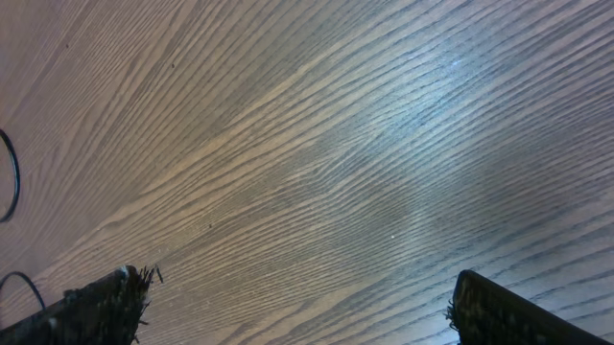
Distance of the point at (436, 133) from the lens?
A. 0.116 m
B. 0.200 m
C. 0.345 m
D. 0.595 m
B. 0.200 m
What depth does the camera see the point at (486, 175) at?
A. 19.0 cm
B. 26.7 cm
A. 19.0 cm
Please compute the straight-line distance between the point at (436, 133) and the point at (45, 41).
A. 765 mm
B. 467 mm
B. 467 mm
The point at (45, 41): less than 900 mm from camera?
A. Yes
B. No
A. Yes
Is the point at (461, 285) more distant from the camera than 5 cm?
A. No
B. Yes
B. Yes
